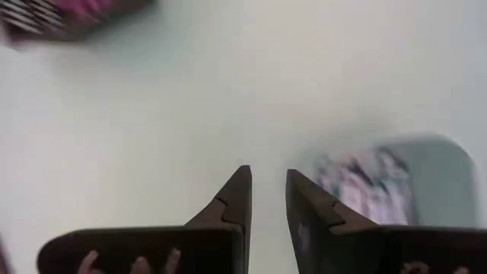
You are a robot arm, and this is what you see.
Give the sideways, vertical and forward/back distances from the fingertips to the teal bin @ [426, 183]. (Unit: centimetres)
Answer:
Right 14.1 cm / down 5.2 cm / forward 8.7 cm
